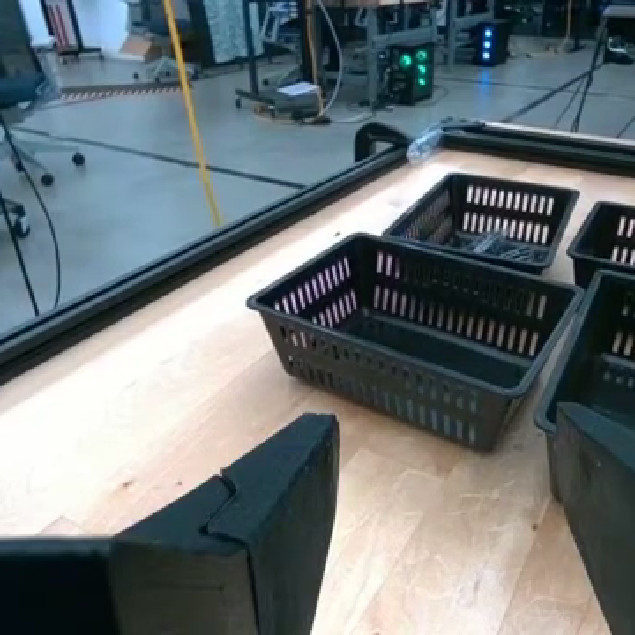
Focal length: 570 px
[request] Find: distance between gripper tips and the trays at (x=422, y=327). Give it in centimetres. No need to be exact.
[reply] 27cm.
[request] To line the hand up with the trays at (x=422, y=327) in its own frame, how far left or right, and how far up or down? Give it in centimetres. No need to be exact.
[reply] Right: 1cm; down: 8cm.
